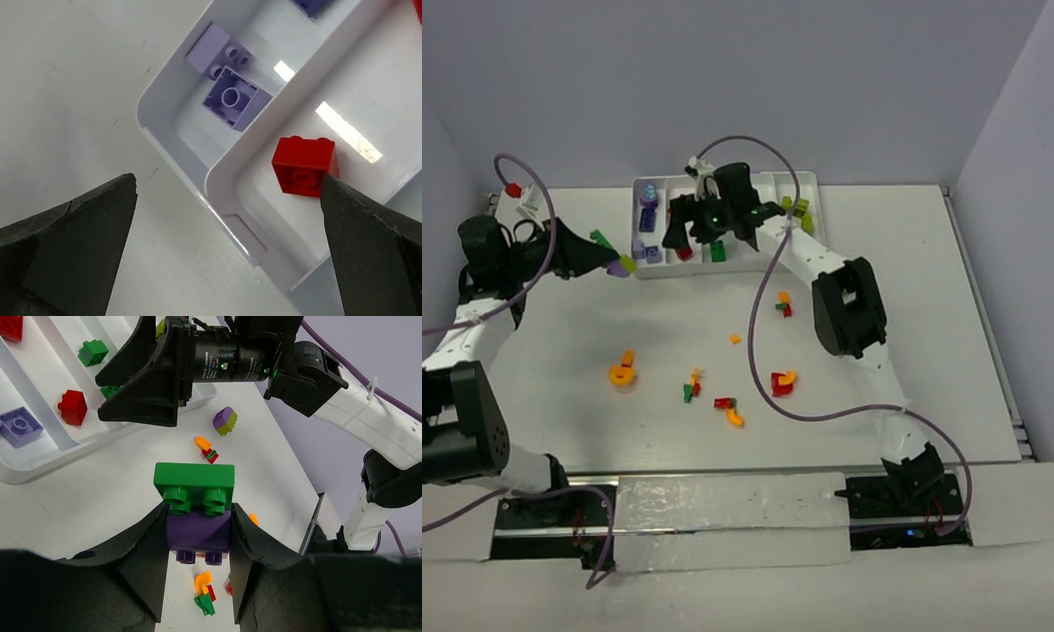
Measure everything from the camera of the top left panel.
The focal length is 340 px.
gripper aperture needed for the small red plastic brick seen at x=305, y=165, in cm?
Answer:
Looks like 3.5 cm.
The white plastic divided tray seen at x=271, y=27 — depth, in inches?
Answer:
It's about 9.4 in away.
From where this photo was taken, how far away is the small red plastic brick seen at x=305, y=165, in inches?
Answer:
7.1 in from the camera.
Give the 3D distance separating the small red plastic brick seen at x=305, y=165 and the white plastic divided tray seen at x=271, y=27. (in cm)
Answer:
I get 11.2 cm.
